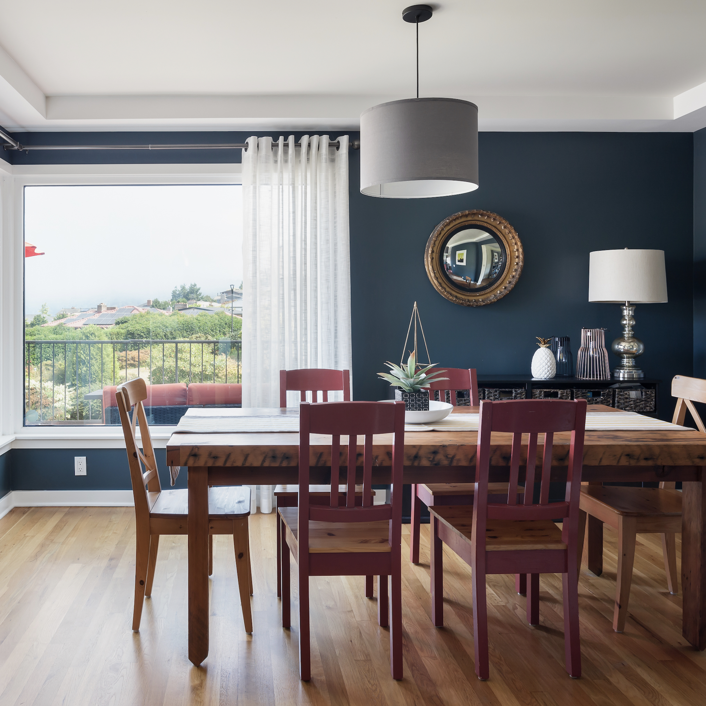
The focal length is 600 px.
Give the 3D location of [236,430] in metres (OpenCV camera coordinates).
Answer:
(-0.47, 0.31, 2.44)

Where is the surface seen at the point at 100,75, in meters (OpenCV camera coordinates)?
(-1.46, -1.61, 3.47)

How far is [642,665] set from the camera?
2178 mm

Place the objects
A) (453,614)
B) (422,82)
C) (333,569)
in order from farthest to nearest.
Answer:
(422,82) → (453,614) → (333,569)

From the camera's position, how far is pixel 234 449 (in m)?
2.12

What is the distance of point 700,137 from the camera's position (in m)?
4.16

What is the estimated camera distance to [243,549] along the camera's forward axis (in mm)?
2402

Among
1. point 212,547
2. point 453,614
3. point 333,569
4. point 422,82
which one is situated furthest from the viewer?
point 422,82

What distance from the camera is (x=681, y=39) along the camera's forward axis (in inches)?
121

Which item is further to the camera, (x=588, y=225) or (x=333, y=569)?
(x=588, y=225)

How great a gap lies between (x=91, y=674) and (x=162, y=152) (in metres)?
3.21

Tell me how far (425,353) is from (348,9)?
222cm

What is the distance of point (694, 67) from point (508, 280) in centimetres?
160

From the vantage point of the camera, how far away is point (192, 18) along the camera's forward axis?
2826 mm

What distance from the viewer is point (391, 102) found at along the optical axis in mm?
2270

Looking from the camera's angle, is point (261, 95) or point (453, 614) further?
point (261, 95)

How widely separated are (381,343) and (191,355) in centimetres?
136

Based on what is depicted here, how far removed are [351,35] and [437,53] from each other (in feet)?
1.68

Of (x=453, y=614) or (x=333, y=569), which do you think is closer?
(x=333, y=569)

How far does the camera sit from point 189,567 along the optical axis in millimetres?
2133

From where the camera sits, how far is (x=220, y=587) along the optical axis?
9.29 ft

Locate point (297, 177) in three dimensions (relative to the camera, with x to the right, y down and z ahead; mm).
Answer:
(-375, -1175, 4027)

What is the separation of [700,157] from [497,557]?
350 cm
